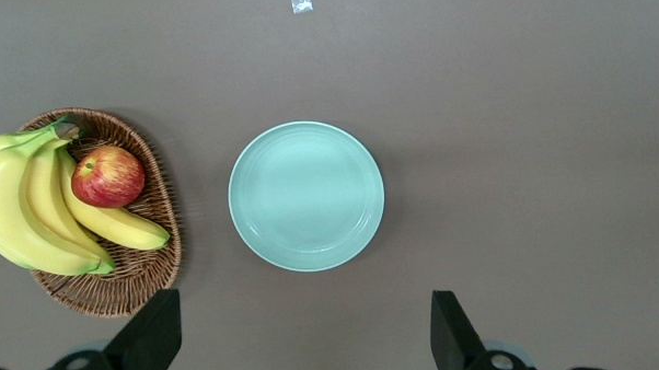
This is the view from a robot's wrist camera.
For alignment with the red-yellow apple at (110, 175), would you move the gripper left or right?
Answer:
Left
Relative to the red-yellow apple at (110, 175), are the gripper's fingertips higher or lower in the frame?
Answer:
Lower
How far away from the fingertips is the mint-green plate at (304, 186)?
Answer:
39.4 cm
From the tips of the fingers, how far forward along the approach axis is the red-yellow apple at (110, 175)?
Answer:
32.5 cm
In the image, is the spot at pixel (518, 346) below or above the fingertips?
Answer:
Below
